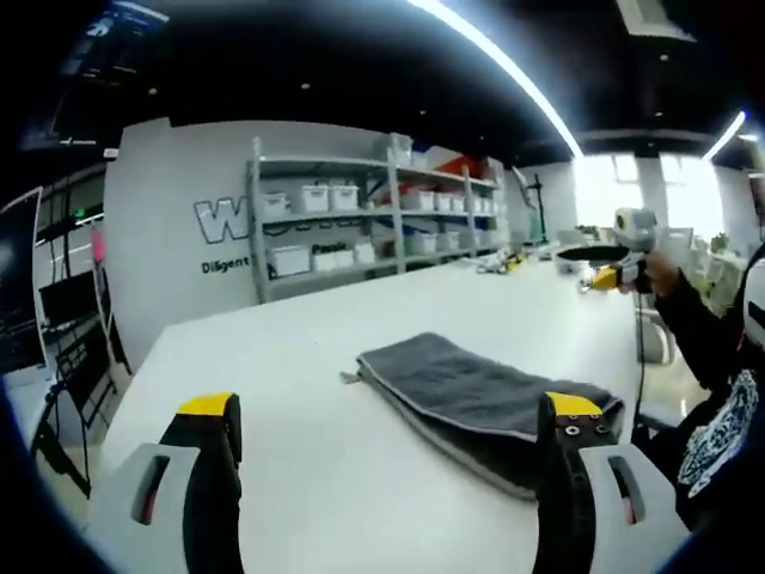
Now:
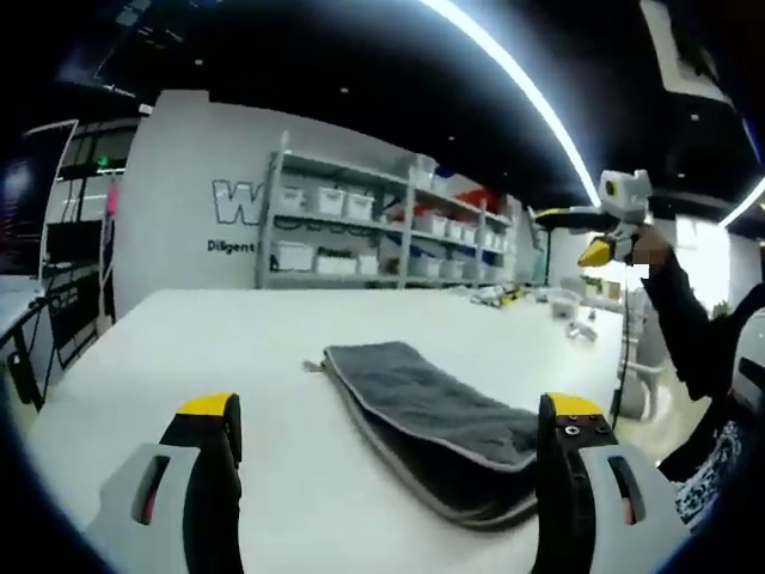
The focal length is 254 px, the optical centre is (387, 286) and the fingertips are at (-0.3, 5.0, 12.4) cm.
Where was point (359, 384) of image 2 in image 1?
[403, 387]
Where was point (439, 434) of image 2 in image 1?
[505, 426]
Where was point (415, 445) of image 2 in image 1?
[483, 440]
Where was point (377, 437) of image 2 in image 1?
[441, 438]
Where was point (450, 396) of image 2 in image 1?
[494, 380]
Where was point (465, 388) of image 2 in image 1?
[506, 368]
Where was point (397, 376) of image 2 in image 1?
[439, 370]
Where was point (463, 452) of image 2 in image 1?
[529, 438]
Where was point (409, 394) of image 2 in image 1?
[459, 387]
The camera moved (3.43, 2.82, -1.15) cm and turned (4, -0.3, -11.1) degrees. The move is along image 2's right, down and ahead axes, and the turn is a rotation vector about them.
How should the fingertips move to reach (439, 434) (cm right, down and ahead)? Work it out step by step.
Same point in image 1: (505, 426)
Lens distortion: too large to triangulate
Depth by eye ≈ 18.4 cm
Right of the camera ≈ 4.4 cm
Down from the camera ≈ 12.5 cm
Offset = (right, down, depth) − fingertips = (4.4, 12.5, 18.4) − (-0.3, 5.0, 12.4) = (4.7, 7.5, 6.0) cm
Is that point where the fingertips would close? no
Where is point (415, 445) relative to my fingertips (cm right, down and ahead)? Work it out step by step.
Same point in image 1: (483, 440)
Lens distortion: too large to triangulate
Depth by eye ≈ 21.2 cm
Right of the camera ≈ 2.8 cm
Down from the camera ≈ 15.5 cm
Offset = (right, down, depth) − fingertips = (2.8, 15.5, 21.2) − (-0.3, 5.0, 12.4) = (3.1, 10.5, 8.8) cm
Is that point where the fingertips would close? no
